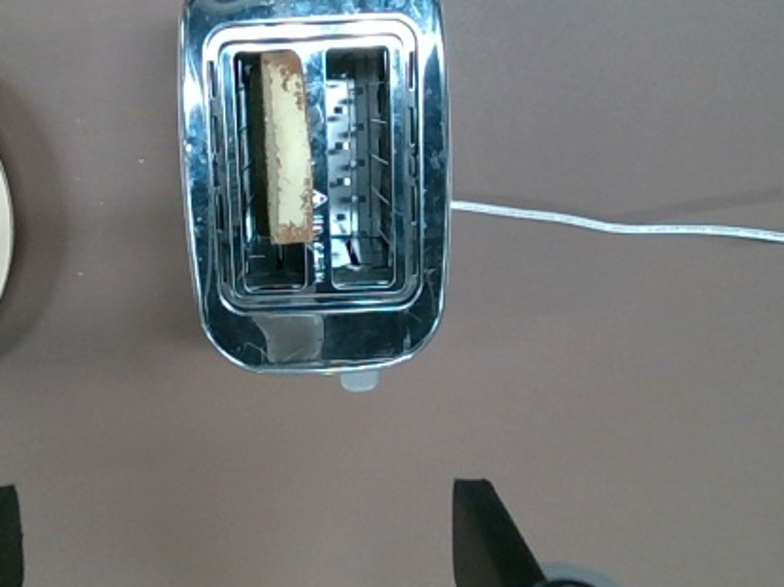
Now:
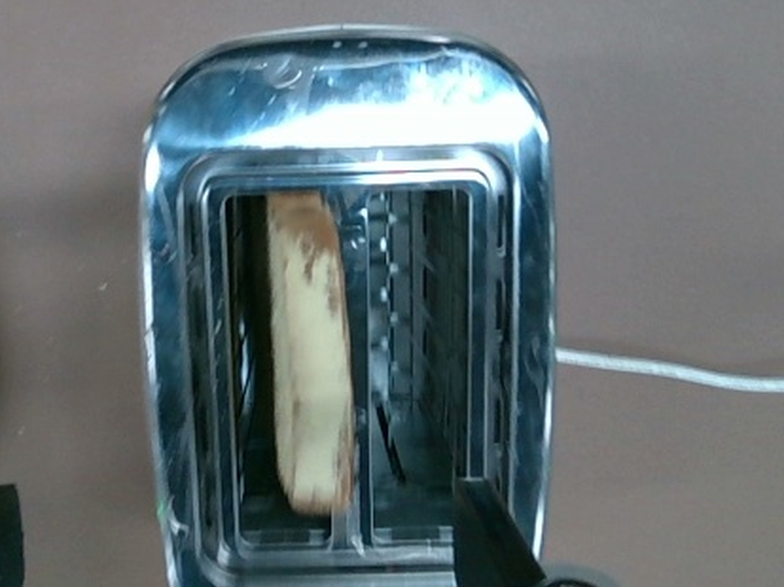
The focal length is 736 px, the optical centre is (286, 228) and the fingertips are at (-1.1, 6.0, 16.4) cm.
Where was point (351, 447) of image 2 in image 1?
[311, 192]
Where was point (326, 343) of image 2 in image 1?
[295, 124]
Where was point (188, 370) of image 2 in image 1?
[211, 168]
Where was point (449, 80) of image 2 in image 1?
out of view
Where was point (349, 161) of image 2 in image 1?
[313, 31]
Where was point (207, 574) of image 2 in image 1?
[225, 304]
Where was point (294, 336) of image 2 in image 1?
[276, 123]
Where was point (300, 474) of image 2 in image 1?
[283, 216]
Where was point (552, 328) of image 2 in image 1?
[445, 140]
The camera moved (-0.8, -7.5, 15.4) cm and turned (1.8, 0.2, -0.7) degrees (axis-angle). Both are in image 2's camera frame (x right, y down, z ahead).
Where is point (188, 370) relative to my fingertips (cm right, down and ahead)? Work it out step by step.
Match in image 1: (211, 168)
Lens distortion: small
Without the rotation = (211, 168) rotated by (-1.8, -0.2, 0.7) degrees = (209, 190)
Parallax in y = 190 - 370 = -180 px
Pixels from centre = 190 - 228 = -38 px
Depth = (focal length * move down - pixels from centre * move ahead) / parallax = (736 * (-7.5) - (-38) * 15.4) / (-180) = (-5520 - (-585.2)) / (-180) = -4934.8 / (-180) = 27.4 cm
Right of the camera = (x - centre x) * depth / focal length = (188 - 286) * 27.4 / 736 = -3.6 cm
Down from the camera = (y - centre y) * depth / focal length = (370 - 228) * 27.4 / 736 = 5.3 cm
From the fingertips = (right, down, depth) - fingertips = (-3.6, 5.3, 27.4) - (-1.1, 6.0, 16.4) = (-2.5, -0.7, 11.0) cm
Would closing now pinch that exact spot? no
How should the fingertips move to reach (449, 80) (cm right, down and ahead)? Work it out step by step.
Match in image 1: out of view, so can't triangulate
Depth by eye ~ 25.7 cm
Right of the camera = (x - centre x) * depth / focal length = (449 - 286) * 25.7 / 736 = 5.7 cm
Down from the camera = (y - centre y) * depth / focal length = (80 - 228) * 25.7 / 736 = -5.2 cm
From the fingertips = (right, down, depth) - fingertips = (5.7, -5.2, 25.7) - (-1.1, 6.0, 16.4) = (6.8, -11.2, 9.3) cm
Would closing now pinch that exact spot? no
